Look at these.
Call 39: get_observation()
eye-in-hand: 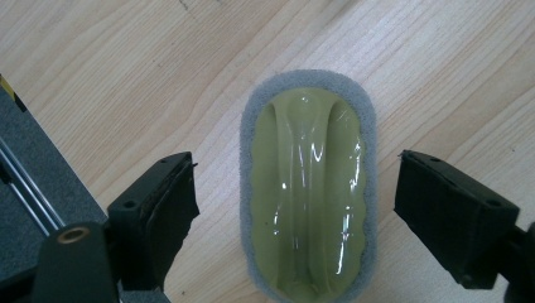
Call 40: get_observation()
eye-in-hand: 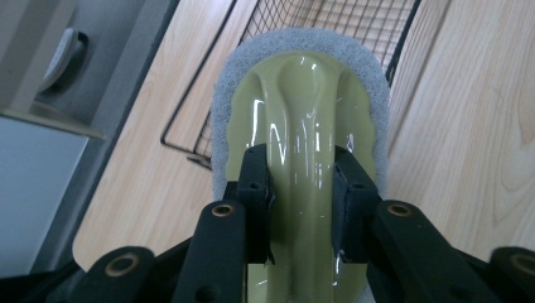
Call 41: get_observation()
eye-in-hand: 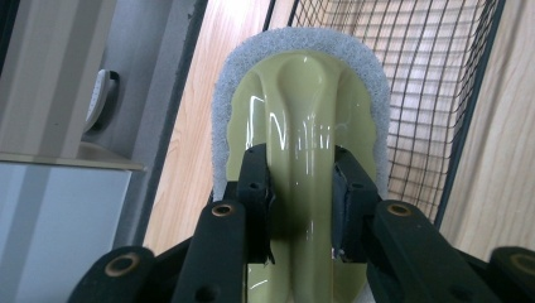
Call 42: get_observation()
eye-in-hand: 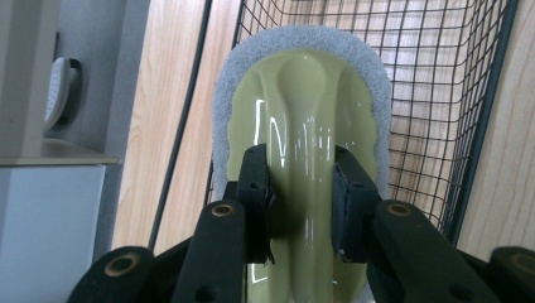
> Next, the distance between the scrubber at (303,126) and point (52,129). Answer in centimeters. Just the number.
209.8
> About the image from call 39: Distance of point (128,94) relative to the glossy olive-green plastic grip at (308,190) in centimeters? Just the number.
15.7
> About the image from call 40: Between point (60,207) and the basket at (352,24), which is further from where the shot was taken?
point (60,207)
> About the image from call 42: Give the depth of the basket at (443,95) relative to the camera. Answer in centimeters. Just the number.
19.2
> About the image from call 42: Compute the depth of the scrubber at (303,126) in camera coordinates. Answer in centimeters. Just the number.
8.6
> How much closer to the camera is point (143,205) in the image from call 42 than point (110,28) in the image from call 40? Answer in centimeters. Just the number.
118.8
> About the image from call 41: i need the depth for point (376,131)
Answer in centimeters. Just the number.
10.9
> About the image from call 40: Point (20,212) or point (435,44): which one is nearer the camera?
point (435,44)
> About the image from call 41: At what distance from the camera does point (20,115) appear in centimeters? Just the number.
100.6
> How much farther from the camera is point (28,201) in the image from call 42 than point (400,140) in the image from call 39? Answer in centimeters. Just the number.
87.5
